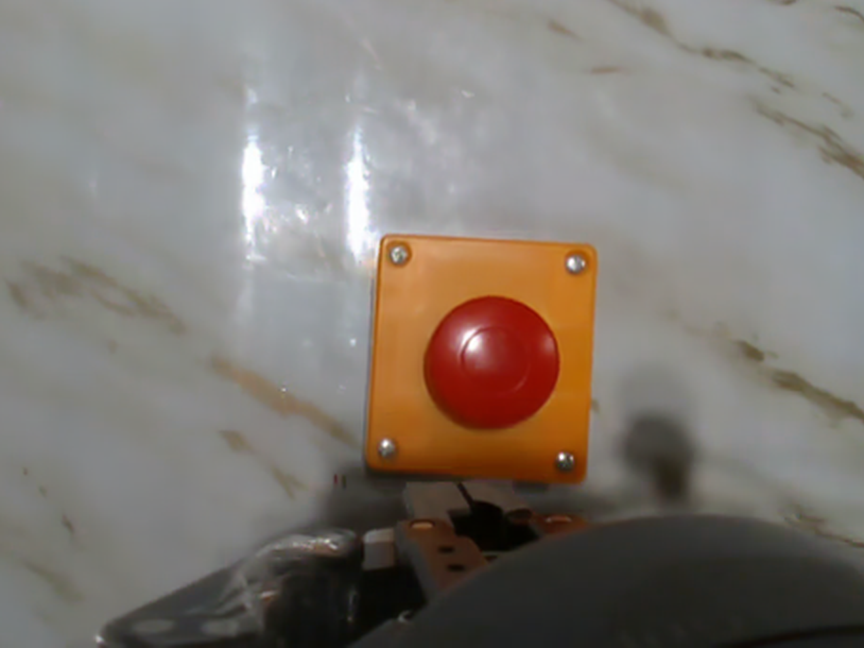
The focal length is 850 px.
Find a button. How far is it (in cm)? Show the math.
Pixel: (494, 361)
Endpoints: (424, 362), (558, 362)
Size in the image = 558 - 424 = 134 px
Physical size: about 4.1 cm
Depth = focal length * physical size / size in the image = 850 * 4.1 / 134 = 26.0 cm
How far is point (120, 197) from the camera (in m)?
0.357
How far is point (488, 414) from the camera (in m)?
0.268
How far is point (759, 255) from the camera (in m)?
0.344
